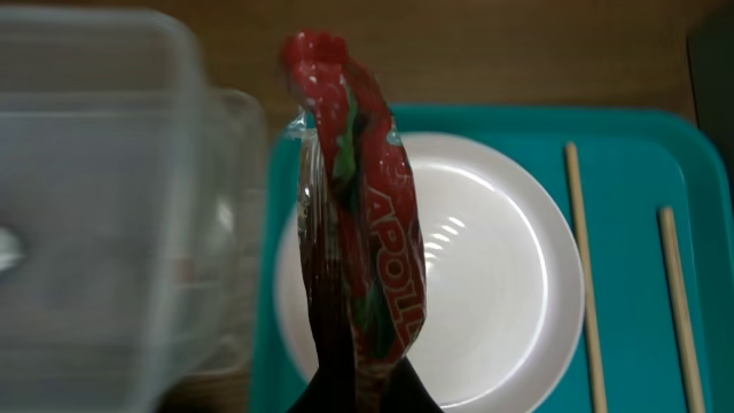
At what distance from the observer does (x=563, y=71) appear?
0.905ft

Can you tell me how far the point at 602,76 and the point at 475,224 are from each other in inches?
6.01

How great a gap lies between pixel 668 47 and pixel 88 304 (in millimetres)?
455

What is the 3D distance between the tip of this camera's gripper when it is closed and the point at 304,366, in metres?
0.15

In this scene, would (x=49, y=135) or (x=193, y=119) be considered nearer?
(x=193, y=119)

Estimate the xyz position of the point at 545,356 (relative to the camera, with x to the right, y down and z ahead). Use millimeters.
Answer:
(108, 90, 224)

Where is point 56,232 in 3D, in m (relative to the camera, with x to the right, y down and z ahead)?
(-0.216, 0.017, 0.256)

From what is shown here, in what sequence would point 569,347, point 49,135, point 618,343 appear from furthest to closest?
point 49,135 > point 618,343 > point 569,347

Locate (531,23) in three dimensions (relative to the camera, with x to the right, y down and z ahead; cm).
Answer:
(12.5, -14.1, 28.3)

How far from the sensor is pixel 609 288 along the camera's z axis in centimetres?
24.5

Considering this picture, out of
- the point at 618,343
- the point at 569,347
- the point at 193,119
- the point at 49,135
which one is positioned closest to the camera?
the point at 193,119

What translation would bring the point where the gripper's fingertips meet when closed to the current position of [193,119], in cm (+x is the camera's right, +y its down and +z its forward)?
(-7.7, -7.3, 7.1)

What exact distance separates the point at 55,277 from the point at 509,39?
0.37 metres

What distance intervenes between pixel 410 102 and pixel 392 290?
221 mm

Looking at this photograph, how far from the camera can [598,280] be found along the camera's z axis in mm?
246

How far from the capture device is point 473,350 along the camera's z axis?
0.24m

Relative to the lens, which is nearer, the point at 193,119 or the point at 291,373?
the point at 193,119

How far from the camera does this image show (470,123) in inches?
10.22

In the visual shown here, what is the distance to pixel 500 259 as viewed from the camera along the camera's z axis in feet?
0.80

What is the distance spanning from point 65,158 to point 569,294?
35.3cm

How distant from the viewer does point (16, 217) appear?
258 mm

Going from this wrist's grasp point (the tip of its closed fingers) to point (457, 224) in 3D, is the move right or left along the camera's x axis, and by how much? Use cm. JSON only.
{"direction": "right", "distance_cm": 6.0}

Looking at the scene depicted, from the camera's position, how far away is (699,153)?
246mm

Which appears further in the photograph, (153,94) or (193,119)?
(153,94)

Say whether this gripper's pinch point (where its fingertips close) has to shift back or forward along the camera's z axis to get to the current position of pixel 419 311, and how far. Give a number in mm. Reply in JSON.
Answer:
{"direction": "back", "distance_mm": 20}

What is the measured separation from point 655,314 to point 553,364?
0.08 metres

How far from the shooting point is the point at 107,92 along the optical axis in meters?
0.25
